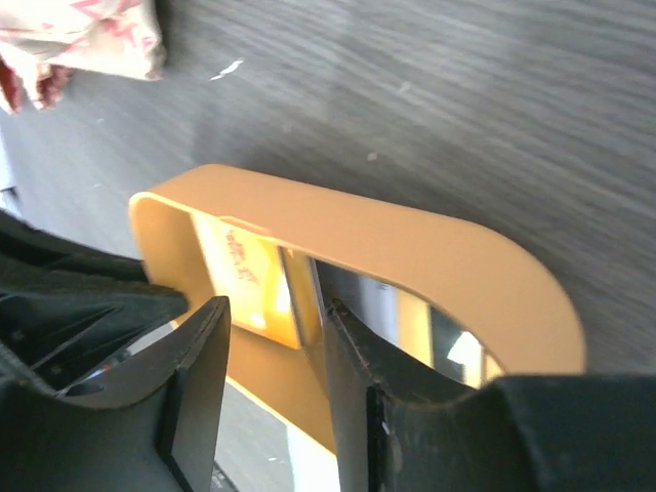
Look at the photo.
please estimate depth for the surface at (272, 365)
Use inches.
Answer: ~8.4 in
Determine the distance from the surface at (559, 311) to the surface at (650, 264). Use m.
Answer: ~0.023 m
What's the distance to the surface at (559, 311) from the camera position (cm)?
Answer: ~12.6 cm
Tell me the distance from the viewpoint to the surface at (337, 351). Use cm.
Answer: ~10.9 cm
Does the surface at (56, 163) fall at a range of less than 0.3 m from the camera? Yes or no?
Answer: No
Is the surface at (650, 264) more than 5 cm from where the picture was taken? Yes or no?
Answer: Yes
